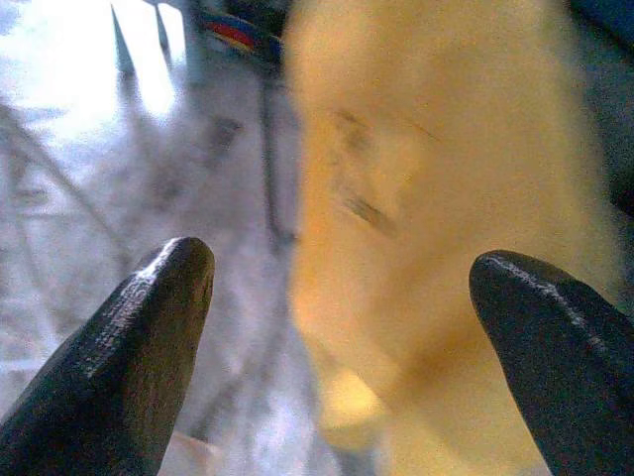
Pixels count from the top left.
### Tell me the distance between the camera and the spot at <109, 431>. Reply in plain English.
Looks like 5.8 centimeters.

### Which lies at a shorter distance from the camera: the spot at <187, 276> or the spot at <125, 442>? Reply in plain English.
The spot at <125, 442>, I think.

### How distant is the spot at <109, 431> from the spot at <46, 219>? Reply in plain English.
They're about 103.1 centimeters apart.

